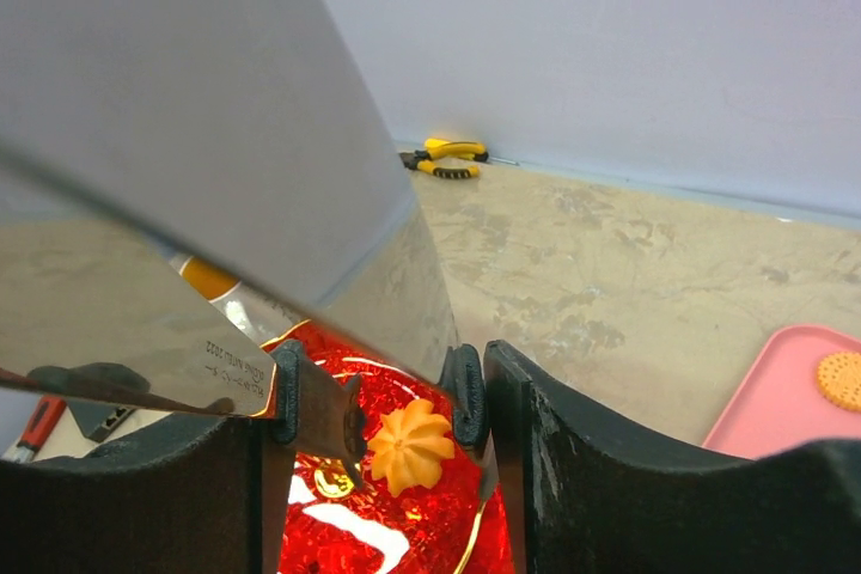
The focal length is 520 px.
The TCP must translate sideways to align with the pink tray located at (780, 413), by 30 centimeters right.
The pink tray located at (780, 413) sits 41 centimeters from the camera.
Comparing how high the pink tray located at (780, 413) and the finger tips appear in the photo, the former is lower.
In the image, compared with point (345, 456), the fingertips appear higher.
